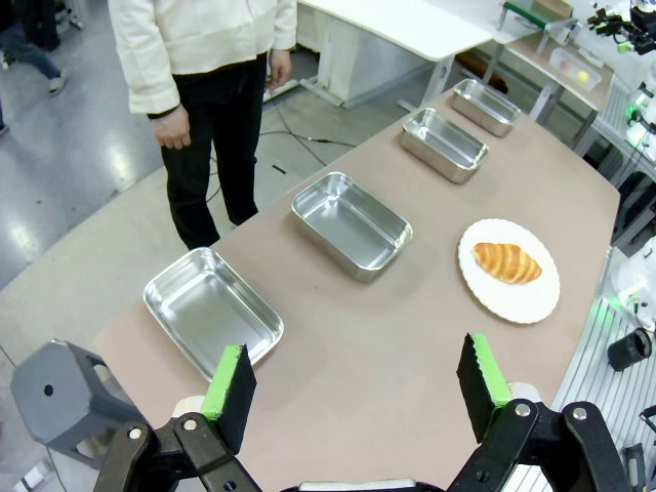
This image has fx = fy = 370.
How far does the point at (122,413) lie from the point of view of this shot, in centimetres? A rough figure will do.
90 centimeters
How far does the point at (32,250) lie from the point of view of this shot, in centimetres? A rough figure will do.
146 centimeters
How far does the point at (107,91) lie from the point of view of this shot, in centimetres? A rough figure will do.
214 centimeters
